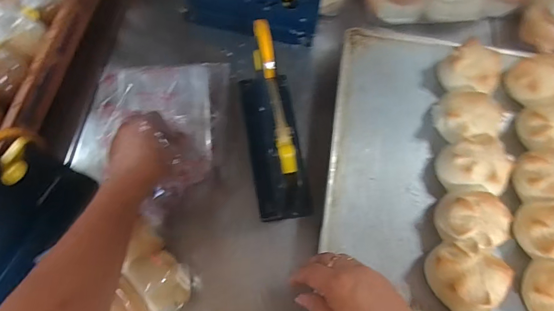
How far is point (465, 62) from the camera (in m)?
0.471
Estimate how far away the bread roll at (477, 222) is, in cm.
42.1
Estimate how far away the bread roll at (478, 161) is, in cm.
44.4
